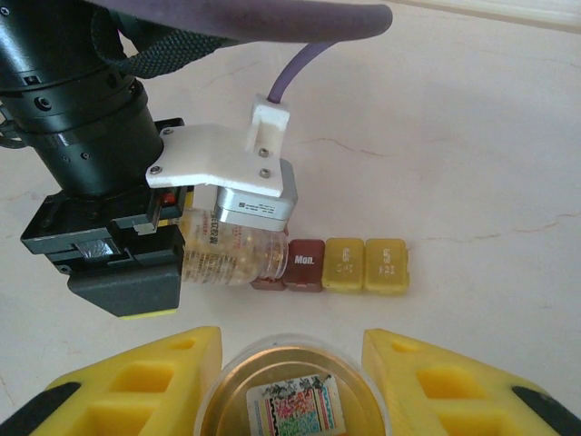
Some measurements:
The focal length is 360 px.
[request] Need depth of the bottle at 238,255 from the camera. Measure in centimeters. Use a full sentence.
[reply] Relative to the camera, the bottle at 238,255 sits at a depth of 23 centimeters.
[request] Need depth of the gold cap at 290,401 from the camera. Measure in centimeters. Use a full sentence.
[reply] Relative to the camera, the gold cap at 290,401 sits at a depth of 7 centimeters.
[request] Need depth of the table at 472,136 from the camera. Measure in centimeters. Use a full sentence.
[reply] Relative to the camera, the table at 472,136 sits at a depth of 34 centimeters.
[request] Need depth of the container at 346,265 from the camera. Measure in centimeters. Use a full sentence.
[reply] Relative to the camera, the container at 346,265 sits at a depth of 25 centimeters.
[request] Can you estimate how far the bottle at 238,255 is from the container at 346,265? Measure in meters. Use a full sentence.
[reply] The Euclidean distance from the container at 346,265 to the bottle at 238,255 measures 0.08 meters.
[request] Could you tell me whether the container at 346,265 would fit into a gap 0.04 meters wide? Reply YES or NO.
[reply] YES.
